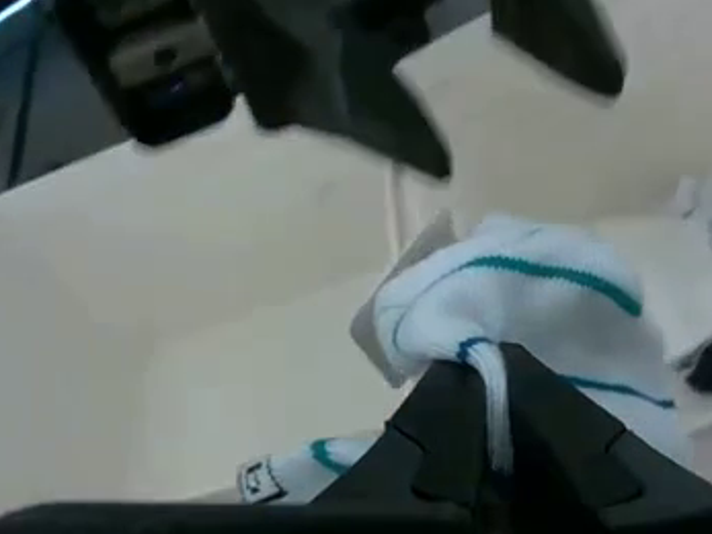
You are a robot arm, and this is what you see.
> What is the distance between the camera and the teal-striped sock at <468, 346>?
~9.7 centimetres
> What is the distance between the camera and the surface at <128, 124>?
~19.9 centimetres
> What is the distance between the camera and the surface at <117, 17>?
~18.2 centimetres
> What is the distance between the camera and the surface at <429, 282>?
~11.4 centimetres
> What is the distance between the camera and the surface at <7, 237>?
~57.0 centimetres
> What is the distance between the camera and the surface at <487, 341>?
~10.0 centimetres
